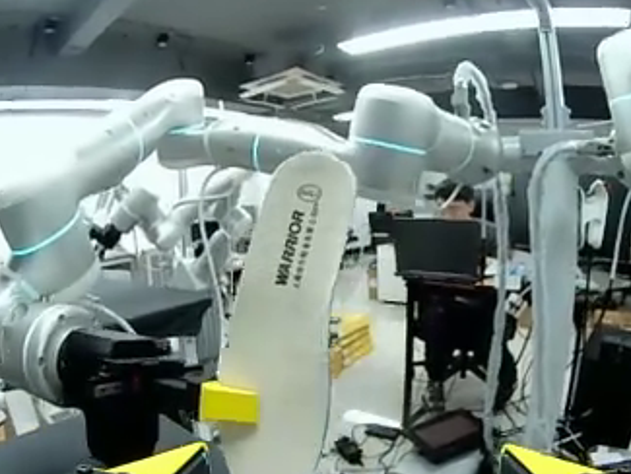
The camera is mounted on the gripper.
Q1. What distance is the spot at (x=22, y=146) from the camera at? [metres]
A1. ~3.80 meters

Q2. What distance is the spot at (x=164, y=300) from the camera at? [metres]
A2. ~1.49 meters

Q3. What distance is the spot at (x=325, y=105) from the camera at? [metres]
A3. ~6.29 meters

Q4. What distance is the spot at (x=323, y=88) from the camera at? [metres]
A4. ~5.23 meters

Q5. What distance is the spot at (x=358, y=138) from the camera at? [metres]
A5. ~0.60 meters

